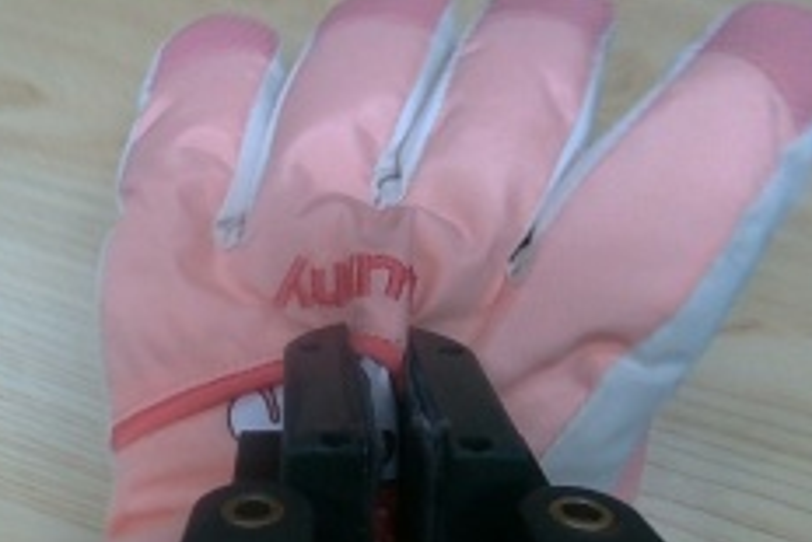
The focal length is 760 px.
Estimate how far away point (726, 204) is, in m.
0.119
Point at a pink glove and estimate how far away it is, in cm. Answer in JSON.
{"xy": [453, 187], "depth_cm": 13.6}
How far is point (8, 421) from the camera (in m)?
0.153
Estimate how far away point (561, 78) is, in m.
0.150
